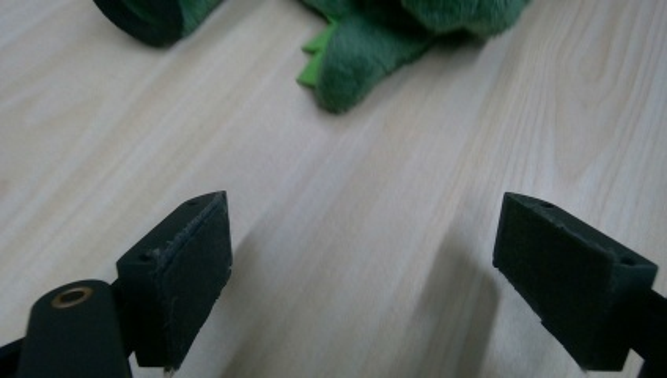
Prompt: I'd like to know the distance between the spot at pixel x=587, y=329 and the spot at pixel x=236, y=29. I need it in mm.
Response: around 158 mm

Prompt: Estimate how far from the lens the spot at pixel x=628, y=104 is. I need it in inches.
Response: around 5.3 in

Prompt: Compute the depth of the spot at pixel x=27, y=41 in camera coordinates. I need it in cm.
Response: around 14.4 cm

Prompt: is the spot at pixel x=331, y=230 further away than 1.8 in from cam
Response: yes

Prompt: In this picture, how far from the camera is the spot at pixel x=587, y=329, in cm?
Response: around 6.6 cm

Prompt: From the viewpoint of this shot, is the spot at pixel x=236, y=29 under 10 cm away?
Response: no

